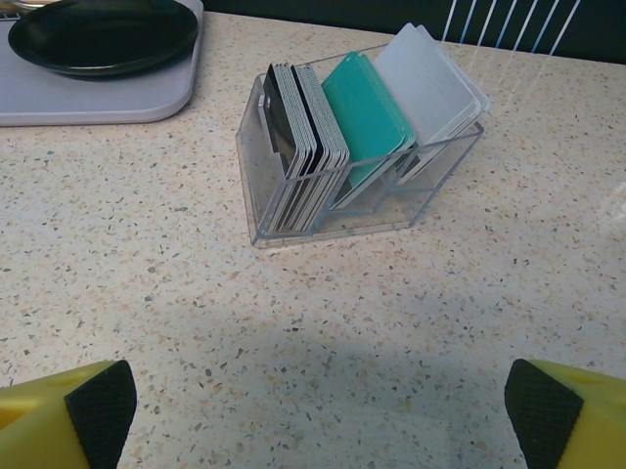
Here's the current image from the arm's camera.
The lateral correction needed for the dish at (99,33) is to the left.
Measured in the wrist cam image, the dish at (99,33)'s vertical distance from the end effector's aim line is 3.4 in up.
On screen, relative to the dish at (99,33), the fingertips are lower.
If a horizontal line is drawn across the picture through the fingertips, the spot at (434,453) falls below it.
